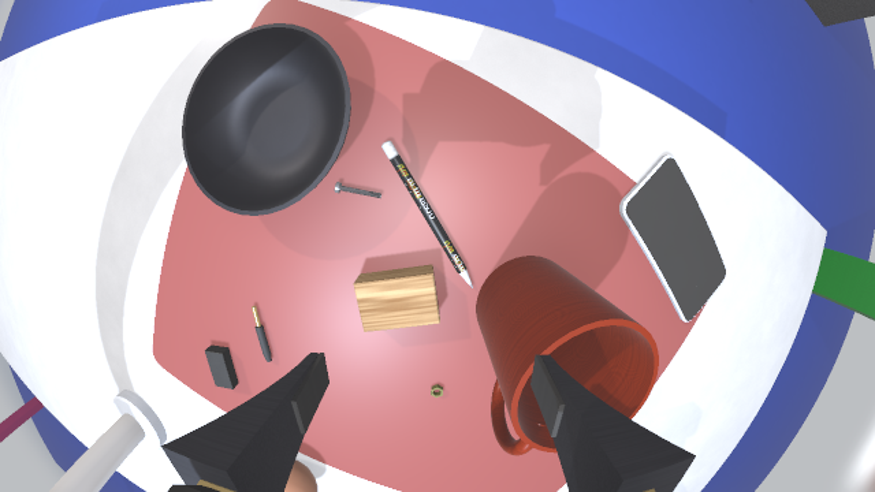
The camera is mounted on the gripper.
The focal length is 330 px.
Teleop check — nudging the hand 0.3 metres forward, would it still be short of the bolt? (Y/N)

N

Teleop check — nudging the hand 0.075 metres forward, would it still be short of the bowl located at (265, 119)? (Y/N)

Y

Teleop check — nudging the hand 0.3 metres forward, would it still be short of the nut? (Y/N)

N

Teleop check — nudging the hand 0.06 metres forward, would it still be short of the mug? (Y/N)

N

